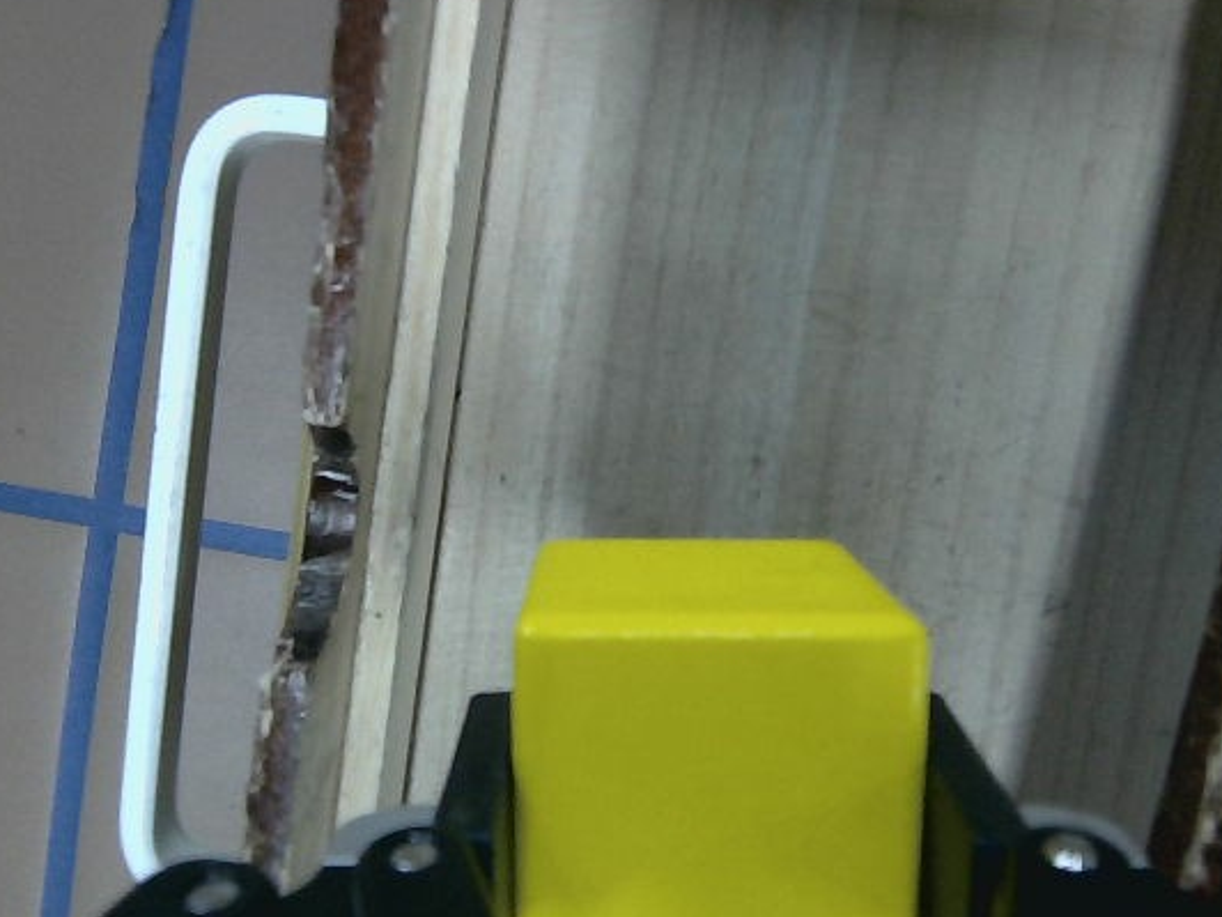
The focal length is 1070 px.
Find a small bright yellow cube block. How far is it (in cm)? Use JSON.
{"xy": [720, 695], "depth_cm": 13.2}
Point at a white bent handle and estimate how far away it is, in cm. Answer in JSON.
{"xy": [256, 120], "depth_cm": 20.4}
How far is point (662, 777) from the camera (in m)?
0.133
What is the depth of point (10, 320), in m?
0.358
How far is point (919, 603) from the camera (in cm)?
26.2
